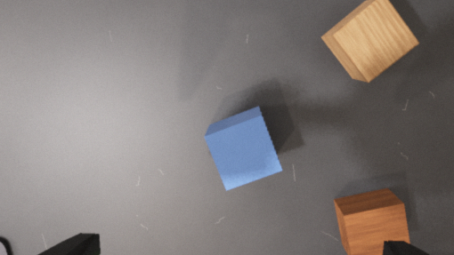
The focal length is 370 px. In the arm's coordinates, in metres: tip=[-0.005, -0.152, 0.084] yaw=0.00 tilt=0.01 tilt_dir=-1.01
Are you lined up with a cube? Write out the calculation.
Cube: pixel (242, 148)
Going straight down, the gripper lands at: (240, 172)
Offset right in the image ≈ 0.001 m
Offset up in the image ≈ 0.022 m
Image right, in the arm's axes = (cos(yaw), sin(yaw)) = (cos(0.00), sin(0.00)) = (1.000, 0.000)
Image up, in the arm's axes = (-sin(yaw), cos(yaw)) = (0.000, 1.000)
Move = offset right × image right + offset up × image up = 0.001 × (1.000, 0.000) + 0.022 × (0.000, 1.000) = (0.001, 0.022) m
Target = tip + move = (-0.005, -0.152) + (0.001, 0.022) = (-0.004, -0.130) m
Length of the move = √(0.001² + 0.022²) = 0.022 m
Lined up (within 0.02 m)? 0.022 ≥ 0.02, so no
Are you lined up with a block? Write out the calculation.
Block: pixel (370, 223)
Going straight down, the gripper lands at: (240, 172)
Offset right in the image ≈ 0.070 m
Offset up in the image ≈ -0.020 m
Image right, in the arm's axes = (cos(yaw), sin(yaw)) = (cos(0.00), sin(0.00)) = (1.000, 0.000)
Image up, in the arm's axes = (-sin(yaw), cos(yaw)) = (0.000, 1.000)
Move = offset right × image right + offset up × image up = 0.070 × (1.000, 0.000) + (-0.020) × (0.000, 1.000) = (0.070, -0.020) m
Target = tip + move = (-0.005, -0.152) + (0.070, -0.020) = (0.065, -0.172) m
Length of the move = √(0.070² + (-0.020)²) = 0.073 m
Lined up (within 0.02 m)? 0.073 ≥ 0.02, so no
